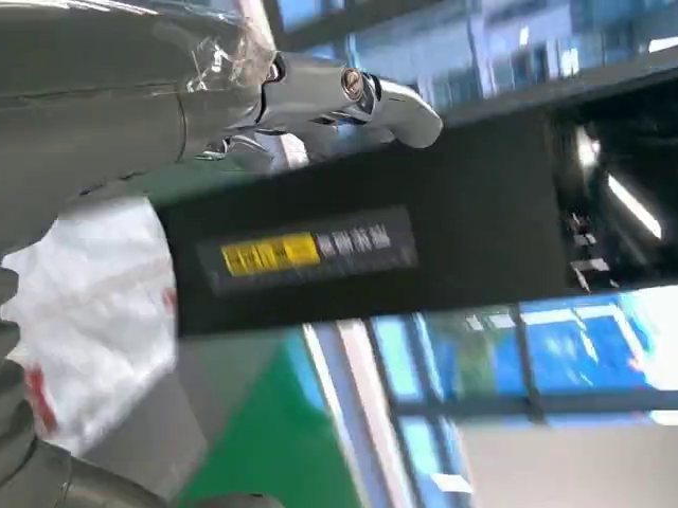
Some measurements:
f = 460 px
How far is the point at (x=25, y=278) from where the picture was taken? 13.7 in
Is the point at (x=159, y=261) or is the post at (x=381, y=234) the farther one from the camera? The point at (x=159, y=261)
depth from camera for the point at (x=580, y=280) 13.0 in
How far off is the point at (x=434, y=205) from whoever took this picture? 13.5 in
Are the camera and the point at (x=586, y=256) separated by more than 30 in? Nope
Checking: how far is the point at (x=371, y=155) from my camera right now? 13.6 in
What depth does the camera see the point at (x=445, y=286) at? 14.4 in
